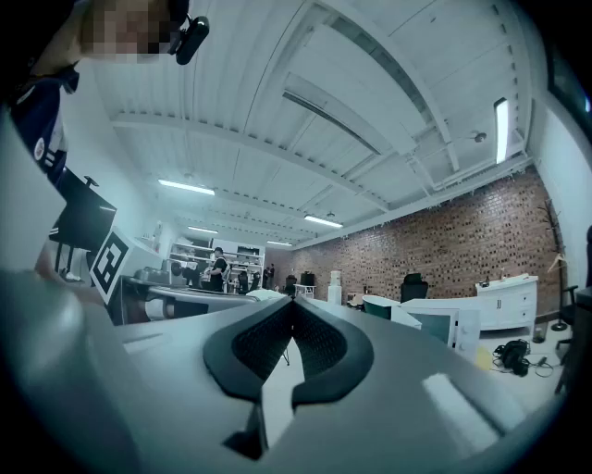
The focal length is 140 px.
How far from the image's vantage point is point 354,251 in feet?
13.000

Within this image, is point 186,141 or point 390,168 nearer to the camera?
point 186,141

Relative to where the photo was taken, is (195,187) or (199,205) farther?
(199,205)

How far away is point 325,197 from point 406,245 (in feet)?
7.165

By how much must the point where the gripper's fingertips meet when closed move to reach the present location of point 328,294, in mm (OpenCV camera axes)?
(996, 1827, 3942)

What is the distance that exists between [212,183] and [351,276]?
4411 millimetres

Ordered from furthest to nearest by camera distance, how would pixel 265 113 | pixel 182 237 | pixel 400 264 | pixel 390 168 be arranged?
pixel 182 237
pixel 400 264
pixel 390 168
pixel 265 113

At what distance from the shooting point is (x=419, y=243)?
2.397m

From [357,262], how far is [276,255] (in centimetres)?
333.7

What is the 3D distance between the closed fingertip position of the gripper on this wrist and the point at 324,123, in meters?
2.073

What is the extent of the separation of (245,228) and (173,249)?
311.2cm

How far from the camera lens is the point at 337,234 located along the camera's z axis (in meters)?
4.727

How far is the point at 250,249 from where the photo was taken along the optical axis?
5.514m

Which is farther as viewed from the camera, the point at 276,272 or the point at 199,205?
the point at 276,272

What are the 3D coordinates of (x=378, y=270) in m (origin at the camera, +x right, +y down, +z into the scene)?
(2.052, 0.924, 3.146)

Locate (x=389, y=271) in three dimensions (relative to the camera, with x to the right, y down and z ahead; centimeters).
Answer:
(220.0, 89.4, 288.8)

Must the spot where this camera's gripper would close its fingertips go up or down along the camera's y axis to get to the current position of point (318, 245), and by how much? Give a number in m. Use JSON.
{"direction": "down", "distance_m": 0.429}

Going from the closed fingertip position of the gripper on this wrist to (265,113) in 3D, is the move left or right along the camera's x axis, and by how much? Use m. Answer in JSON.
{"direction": "left", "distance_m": 0.376}

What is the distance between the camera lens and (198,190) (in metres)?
2.352

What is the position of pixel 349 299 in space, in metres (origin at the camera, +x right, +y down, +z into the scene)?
(1.398, 1.749, 3.399)

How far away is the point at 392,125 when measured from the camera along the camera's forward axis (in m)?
1.082

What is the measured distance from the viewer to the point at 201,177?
2.578 m

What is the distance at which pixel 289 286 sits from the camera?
5703 millimetres

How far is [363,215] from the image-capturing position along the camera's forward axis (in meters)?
3.894

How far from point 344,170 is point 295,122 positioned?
4.033 feet

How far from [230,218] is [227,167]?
2448 millimetres

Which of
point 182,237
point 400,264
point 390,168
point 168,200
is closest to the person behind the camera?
point 390,168
